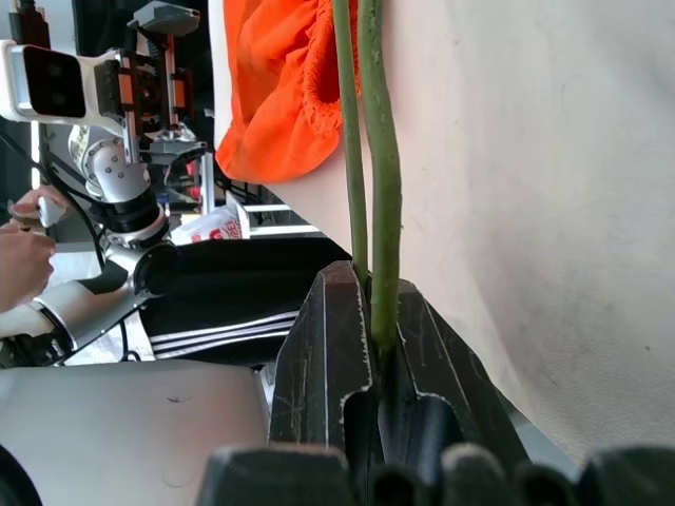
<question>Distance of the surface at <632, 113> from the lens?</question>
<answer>8 centimetres</answer>
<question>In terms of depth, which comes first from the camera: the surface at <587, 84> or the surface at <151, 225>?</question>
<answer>the surface at <587, 84></answer>
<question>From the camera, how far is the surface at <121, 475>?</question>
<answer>24 centimetres</answer>
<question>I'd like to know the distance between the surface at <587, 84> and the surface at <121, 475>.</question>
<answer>29 centimetres</answer>
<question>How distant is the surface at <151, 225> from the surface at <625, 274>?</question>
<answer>42 centimetres</answer>
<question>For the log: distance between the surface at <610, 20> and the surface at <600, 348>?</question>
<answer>7 centimetres</answer>
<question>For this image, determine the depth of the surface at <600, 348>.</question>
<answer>9 centimetres</answer>
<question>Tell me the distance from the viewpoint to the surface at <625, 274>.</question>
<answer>9 centimetres</answer>
